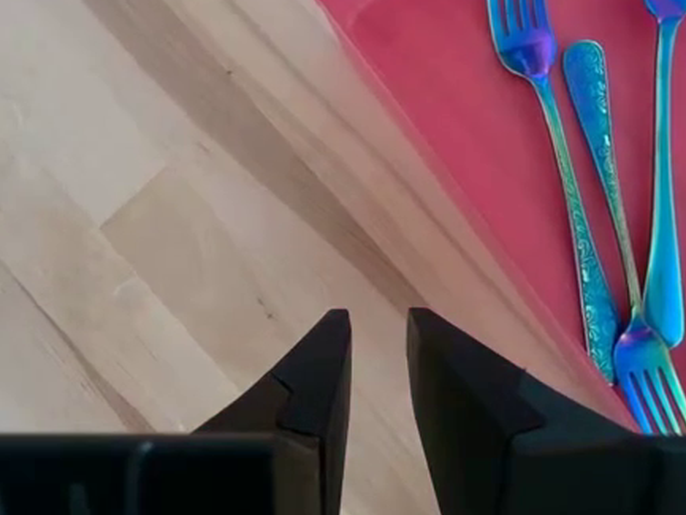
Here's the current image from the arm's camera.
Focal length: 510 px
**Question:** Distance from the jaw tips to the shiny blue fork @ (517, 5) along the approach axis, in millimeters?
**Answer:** Approx. 146 mm.

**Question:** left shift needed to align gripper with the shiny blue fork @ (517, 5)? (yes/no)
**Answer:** No.

